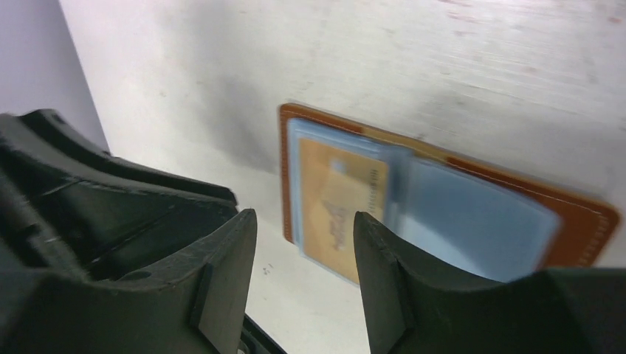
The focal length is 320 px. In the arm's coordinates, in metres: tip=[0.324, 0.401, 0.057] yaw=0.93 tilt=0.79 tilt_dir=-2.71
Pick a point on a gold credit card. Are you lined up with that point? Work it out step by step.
Gold credit card: at (342, 176)
Where the gripper would land if it went straight down: (345, 188)
Gap right in the picture ≈ -0.003 m
Gap up in the picture ≈ 0.005 m
Picture right, in the arm's axes = (cos(yaw), sin(yaw)) = (cos(0.93), sin(0.93)) = (0.598, 0.802)
Picture up, in the arm's axes = (-sin(yaw), cos(yaw)) = (-0.802, 0.598)
Move = gap right × picture right + gap up × picture up = -0.003 × (0.598, 0.802) + 0.005 × (-0.802, 0.598) = (-0.006, 0.001) m
New position = tip + move = (0.324, 0.401) + (-0.006, 0.001) = (0.318, 0.402) m
Length of the move = √((-0.006)² + 0.001²) = 0.006 m
Lined up (within 0.02 m)? 0.006 < 0.02, so yes
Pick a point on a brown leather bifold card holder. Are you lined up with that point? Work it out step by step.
Brown leather bifold card holder: at (587, 217)
Where the gripper would land if it went straight down: (345, 188)
Gap right in the picture ≈ 0.096 m
Gap up in the picture ≈ 0.022 m (as if seen from straight overhead; perspective puts the point's pixel below the landing spot)
Picture right, in the arm's axes = (cos(yaw), sin(yaw)) = (cos(0.93), sin(0.93)) = (0.598, 0.802)
Picture up, in the arm's axes = (-sin(yaw), cos(yaw)) = (-0.802, 0.598)
Move = gap right × picture right + gap up × picture up = 0.096 × (0.598, 0.802) + 0.022 × (-0.802, 0.598) = (0.040, 0.090) m
New position = tip + move = (0.324, 0.401) + (0.040, 0.090) = (0.364, 0.491) m
Length of the move = √(0.040² + 0.090²) = 0.098 m
Lined up (within 0.02 m)? 0.098 ≥ 0.02, so no
